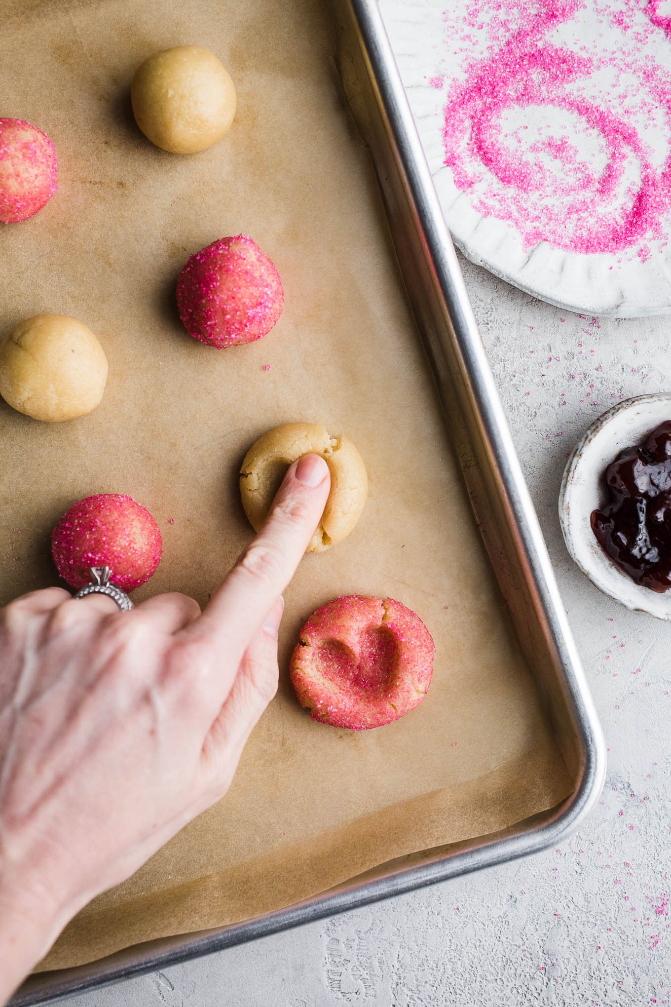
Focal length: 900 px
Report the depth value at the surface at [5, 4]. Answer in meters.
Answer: Maybe 0.281 meters.
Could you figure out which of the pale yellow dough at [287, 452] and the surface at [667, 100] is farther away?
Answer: Farther: the surface at [667, 100]
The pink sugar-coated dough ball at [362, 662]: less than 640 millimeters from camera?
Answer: yes
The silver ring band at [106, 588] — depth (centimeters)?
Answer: 26.4 centimeters, roughly.
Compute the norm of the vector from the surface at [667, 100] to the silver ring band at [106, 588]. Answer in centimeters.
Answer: I get 26.8 centimeters.
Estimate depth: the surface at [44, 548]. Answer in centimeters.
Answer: Somewhere near 29.1 centimeters.
